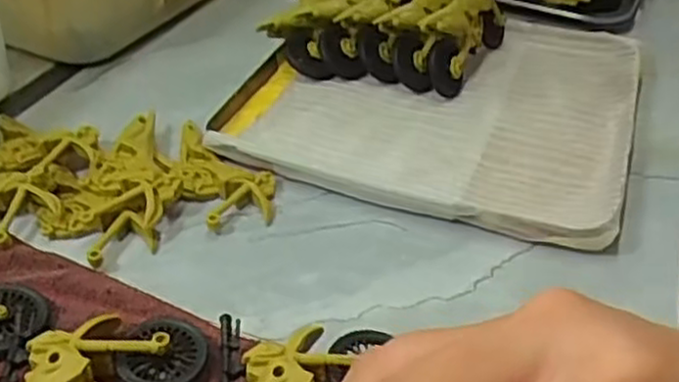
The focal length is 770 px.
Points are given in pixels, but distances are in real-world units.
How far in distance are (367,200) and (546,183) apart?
10.8 centimetres

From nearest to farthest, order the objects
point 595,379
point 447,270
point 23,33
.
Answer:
point 595,379, point 447,270, point 23,33

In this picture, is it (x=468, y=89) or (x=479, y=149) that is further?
(x=468, y=89)

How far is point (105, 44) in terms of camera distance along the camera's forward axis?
0.528m

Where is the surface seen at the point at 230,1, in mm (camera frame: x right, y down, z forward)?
(-86, -149, 611)

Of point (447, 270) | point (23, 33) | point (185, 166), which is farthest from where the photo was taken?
point (23, 33)

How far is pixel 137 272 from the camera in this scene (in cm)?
37.8

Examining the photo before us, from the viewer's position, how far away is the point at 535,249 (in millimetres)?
403

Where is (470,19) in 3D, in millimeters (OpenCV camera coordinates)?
(89, -117, 526)

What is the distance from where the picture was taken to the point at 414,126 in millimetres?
488

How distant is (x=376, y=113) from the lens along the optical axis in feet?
1.631

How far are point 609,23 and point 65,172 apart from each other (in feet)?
1.367

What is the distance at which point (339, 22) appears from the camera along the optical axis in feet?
1.687

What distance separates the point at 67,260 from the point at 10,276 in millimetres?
27

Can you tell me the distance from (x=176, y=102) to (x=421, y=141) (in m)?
0.159

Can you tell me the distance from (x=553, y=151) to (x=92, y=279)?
0.279 metres

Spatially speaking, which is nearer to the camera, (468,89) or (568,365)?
(568,365)

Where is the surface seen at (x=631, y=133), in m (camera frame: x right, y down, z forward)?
(0.180, -0.035, 0.473)

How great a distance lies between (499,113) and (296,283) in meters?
0.200

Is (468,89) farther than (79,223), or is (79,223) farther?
(468,89)

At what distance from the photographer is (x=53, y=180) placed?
40.2 cm

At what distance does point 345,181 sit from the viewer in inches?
16.75

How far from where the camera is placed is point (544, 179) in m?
0.452
